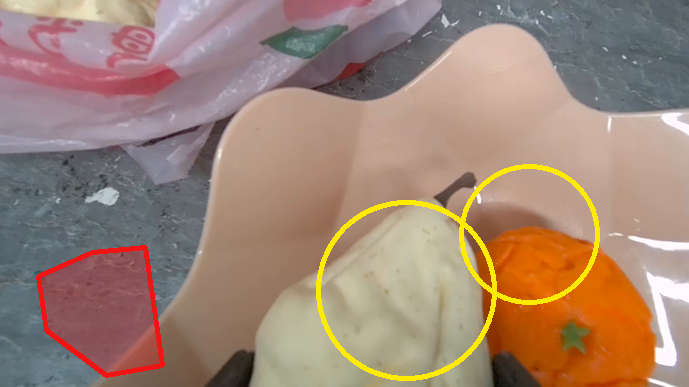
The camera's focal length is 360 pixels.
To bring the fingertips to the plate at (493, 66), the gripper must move 0.048m right, 0.057m up and 0.077m forward.
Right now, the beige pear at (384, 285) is 0.027m from the gripper tips.
